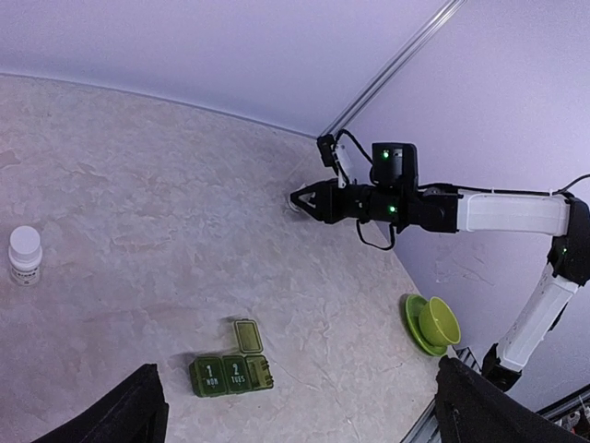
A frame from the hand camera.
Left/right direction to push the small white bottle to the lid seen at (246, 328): right.
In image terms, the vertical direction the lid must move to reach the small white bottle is up.
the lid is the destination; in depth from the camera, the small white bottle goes farther
